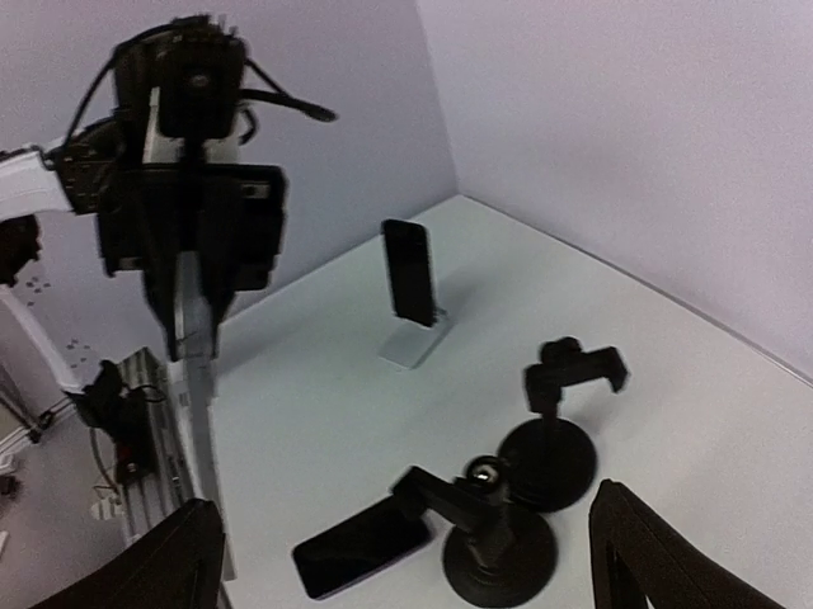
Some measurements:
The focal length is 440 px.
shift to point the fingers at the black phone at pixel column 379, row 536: 1.6 centimetres left, then 31.3 centimetres down
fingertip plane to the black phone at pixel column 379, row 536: 20.3 centimetres
